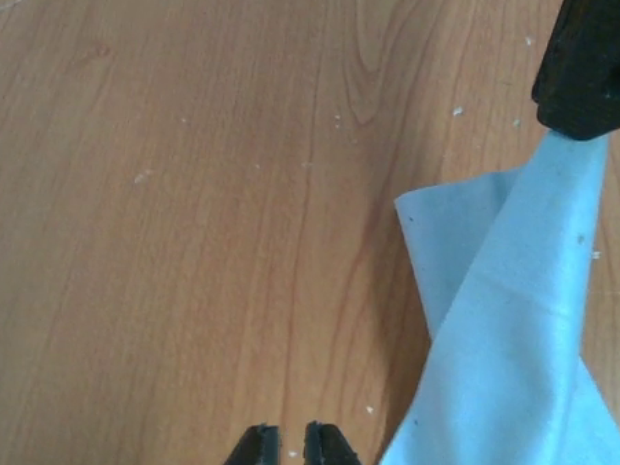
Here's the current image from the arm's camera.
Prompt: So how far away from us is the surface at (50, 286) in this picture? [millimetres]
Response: about 195 millimetres

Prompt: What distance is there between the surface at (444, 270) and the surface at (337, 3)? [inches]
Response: about 5.3 inches

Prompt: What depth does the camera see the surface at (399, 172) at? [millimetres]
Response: about 211 millimetres

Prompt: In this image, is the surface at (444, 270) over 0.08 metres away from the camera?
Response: yes

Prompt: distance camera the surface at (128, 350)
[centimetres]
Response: about 18.4 centimetres

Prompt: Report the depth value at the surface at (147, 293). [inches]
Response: about 7.6 inches

